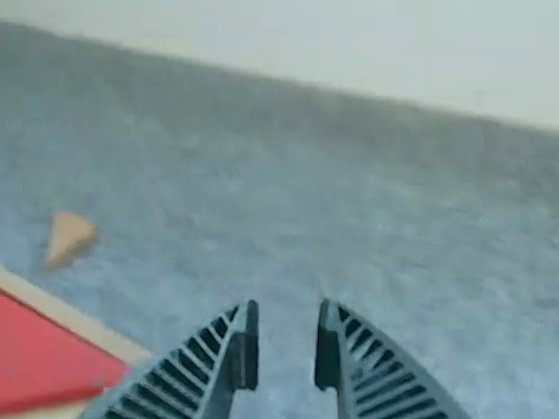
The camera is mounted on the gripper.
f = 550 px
Q: If the gripper is at the image centre, which way, left or right, must it move in the image to reach the red triangle at 29,359?
A: left
Q: Pulling the red triangle at 29,359 to centre it in the picture: is the leading edge its right or left side?
A: right
Q: Turn the image upside down: which of the tan triangle at 70,236 or the red triangle at 29,359 would now appear lower?
A: the tan triangle
